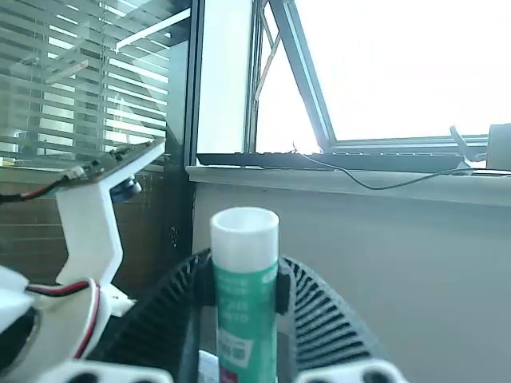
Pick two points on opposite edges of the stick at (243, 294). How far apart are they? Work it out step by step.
Actual span ≈ 1.9 cm
Endpoints: (215, 294), (275, 294)
Span in pixels = 275 − 215 = 60 px
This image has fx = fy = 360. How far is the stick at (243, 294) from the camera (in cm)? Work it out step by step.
Distance = focal length × actual span ÷ span in pixels = 360 × 1.9 ÷ 60 = 11.4 cm
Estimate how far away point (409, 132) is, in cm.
87.3
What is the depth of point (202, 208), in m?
0.75
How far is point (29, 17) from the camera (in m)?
0.59
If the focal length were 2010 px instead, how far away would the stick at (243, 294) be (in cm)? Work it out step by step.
Distance = focal length × actual span ÷ span in pixels = 2010 × 1.9 ÷ 60 = 63.6 cm
